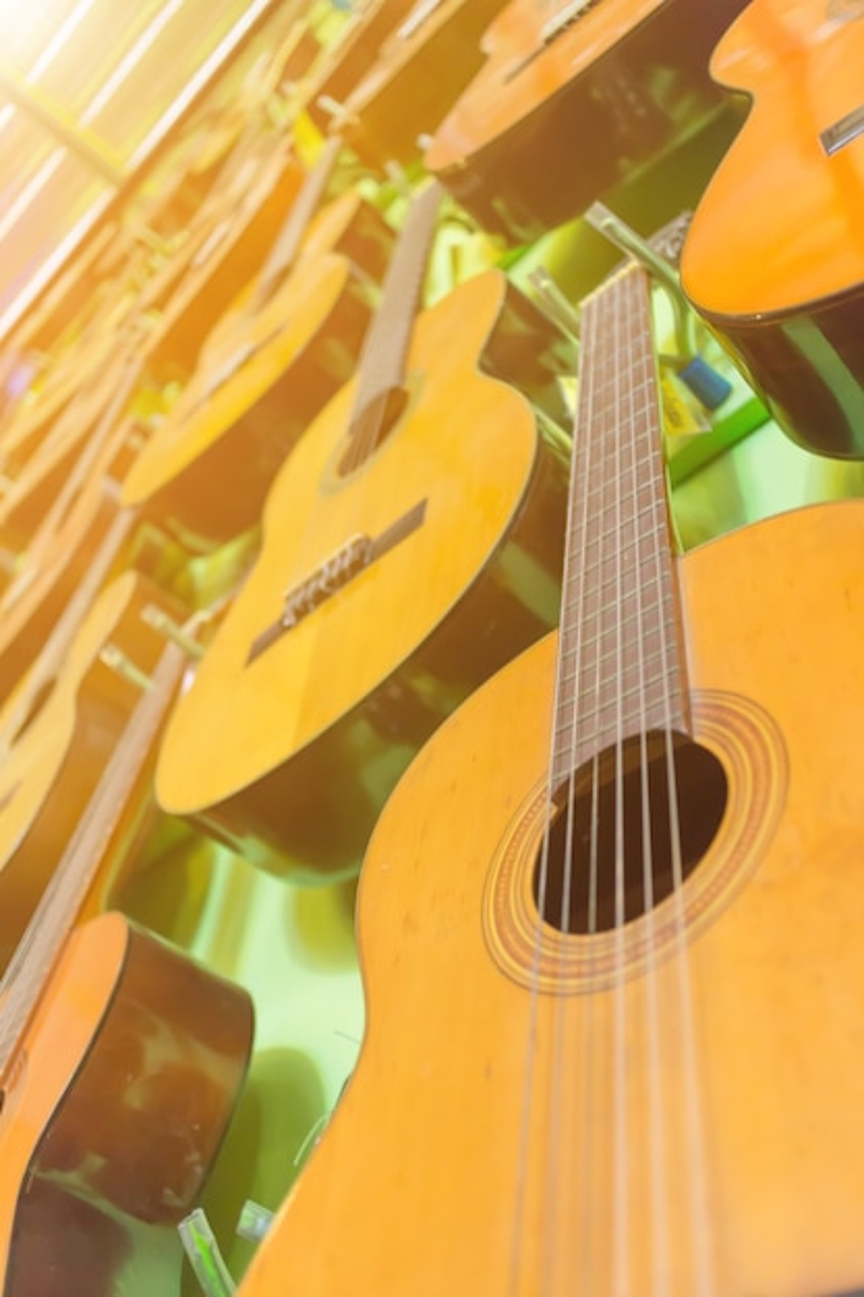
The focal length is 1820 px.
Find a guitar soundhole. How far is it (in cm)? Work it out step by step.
Position in the image: (632, 823)
Endpoints: (548, 923), (705, 748)
Size in the image = sqrt((705 - 548)^2 + (923 - 748)^2) = 235 px
Real size ≈ 9.3 cm
Depth = focal length * real size / size in the image = 1820 * 9.3 / 235 = 72.0 cm
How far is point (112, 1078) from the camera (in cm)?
88.7
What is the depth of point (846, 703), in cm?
64.2
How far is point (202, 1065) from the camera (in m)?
0.93
